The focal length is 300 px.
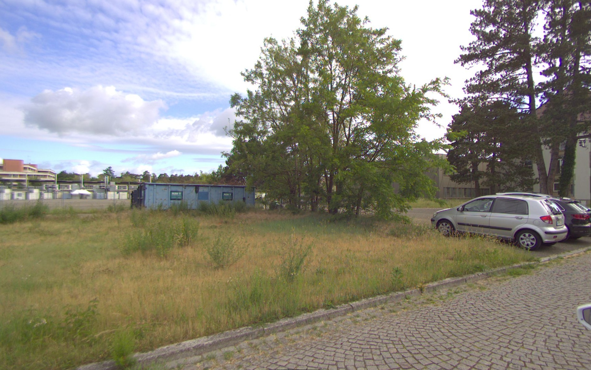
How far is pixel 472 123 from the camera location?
77.3ft

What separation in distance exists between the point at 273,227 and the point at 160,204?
23.4 feet

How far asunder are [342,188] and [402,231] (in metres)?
3.74

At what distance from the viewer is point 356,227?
10.8 m

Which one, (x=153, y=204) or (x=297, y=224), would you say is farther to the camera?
(x=153, y=204)

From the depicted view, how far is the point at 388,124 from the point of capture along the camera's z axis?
10940 mm

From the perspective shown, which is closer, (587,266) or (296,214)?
(587,266)

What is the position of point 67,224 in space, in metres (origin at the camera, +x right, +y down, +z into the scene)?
(-9.44, 1.45, 12.42)

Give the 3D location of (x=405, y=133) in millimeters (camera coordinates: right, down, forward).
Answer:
(4358, -2100, 12229)

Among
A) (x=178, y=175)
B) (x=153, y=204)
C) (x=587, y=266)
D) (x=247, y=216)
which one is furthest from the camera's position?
(x=178, y=175)

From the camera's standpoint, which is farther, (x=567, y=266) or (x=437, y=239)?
(x=437, y=239)

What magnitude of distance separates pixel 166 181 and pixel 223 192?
354 centimetres

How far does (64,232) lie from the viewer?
10798 millimetres

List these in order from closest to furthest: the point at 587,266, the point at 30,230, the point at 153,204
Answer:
the point at 587,266 < the point at 30,230 < the point at 153,204

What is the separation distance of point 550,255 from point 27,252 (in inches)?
530

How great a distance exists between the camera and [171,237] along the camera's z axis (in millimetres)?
8114

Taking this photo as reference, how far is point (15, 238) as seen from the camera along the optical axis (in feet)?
32.4

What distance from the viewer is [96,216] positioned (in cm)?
1198

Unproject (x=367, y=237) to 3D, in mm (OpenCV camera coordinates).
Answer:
(2191, 1527, 9599)

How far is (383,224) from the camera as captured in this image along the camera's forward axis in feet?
37.2

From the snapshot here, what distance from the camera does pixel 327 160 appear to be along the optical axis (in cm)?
1158

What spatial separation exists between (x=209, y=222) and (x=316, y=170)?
202 inches

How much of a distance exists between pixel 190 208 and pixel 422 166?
11.7 m
